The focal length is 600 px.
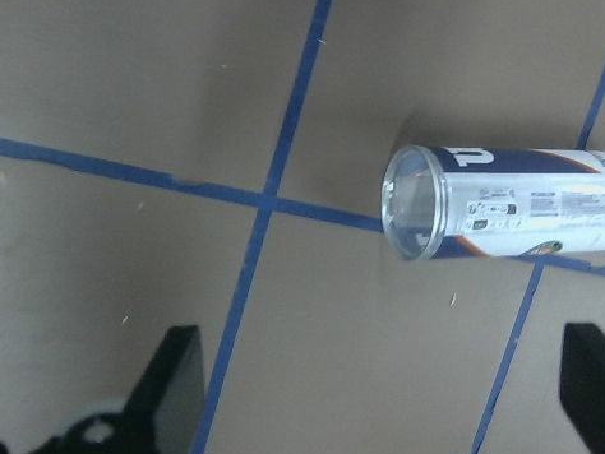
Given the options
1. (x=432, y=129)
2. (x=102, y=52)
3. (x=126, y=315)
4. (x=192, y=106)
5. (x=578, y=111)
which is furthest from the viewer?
(x=578, y=111)

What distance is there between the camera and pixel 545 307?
50.2cm

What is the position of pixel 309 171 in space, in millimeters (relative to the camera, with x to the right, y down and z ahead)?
(5, -38, 404)

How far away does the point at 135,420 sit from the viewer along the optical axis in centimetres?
11.2

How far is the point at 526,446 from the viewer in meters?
0.540

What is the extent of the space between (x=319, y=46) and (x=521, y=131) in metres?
0.176

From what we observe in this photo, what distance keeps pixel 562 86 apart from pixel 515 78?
0.148ft

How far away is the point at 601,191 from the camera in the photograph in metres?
0.397

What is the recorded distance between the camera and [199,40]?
1.178 ft

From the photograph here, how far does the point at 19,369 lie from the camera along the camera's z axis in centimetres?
38.2

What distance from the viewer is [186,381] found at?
0.134 metres

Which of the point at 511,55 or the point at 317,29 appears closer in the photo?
the point at 317,29

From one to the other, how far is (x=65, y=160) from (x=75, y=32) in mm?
73

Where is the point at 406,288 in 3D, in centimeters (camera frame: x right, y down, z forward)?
(7.9, 4.7, 45.4)

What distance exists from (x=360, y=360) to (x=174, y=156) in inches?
8.21

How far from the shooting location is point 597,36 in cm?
44.4

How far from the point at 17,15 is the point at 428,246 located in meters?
0.268

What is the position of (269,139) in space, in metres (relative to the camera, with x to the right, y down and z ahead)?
(-0.021, -0.057, 0.389)

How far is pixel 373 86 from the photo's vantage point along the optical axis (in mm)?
401

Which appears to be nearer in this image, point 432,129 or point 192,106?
point 192,106

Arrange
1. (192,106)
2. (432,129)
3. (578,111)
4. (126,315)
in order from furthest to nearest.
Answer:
(578,111)
(432,129)
(126,315)
(192,106)

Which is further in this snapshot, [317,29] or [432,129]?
[432,129]

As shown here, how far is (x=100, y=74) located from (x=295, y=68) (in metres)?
0.118
